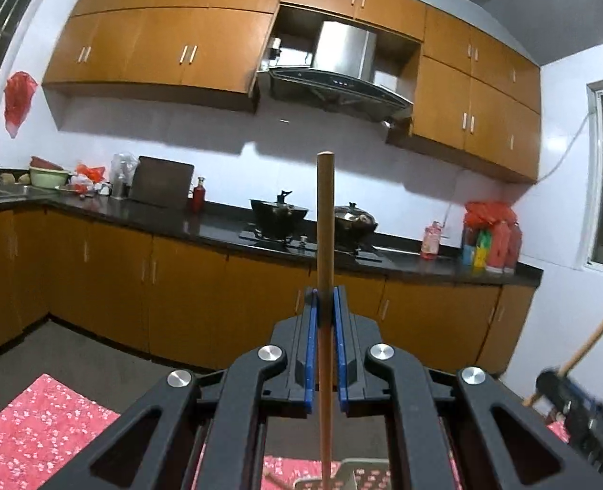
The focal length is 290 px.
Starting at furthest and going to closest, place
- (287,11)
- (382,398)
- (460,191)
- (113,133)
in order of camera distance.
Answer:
1. (460,191)
2. (113,133)
3. (287,11)
4. (382,398)

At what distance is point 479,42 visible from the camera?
138.2 cm

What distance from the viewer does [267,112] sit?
1.744 meters

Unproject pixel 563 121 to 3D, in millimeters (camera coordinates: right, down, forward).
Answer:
(1820, -823, 1298)

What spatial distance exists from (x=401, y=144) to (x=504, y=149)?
724 mm

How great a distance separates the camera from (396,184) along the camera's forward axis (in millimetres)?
1889

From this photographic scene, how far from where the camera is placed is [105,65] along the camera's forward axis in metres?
1.240

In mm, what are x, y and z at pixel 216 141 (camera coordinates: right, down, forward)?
(-551, -646, 1748)

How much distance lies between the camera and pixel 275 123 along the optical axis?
1761 mm

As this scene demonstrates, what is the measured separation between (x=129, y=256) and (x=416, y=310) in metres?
1.472

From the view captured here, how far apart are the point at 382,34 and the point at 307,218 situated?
127.4 cm

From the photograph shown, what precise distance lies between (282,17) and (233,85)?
608 millimetres

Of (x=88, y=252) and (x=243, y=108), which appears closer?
(x=88, y=252)

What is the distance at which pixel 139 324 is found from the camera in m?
1.330

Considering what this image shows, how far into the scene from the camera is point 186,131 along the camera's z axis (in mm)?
1719

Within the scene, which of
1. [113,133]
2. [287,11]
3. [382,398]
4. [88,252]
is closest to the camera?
[382,398]

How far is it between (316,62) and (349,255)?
108.5 cm

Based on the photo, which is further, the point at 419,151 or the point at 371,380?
the point at 419,151

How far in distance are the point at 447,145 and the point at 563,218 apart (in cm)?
96.3

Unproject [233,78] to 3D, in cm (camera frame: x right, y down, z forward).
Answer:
(-37.5, -86.2, 134.2)

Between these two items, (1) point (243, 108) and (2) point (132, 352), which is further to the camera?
(1) point (243, 108)

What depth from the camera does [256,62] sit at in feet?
4.371

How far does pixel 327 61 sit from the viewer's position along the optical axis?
1.419 metres
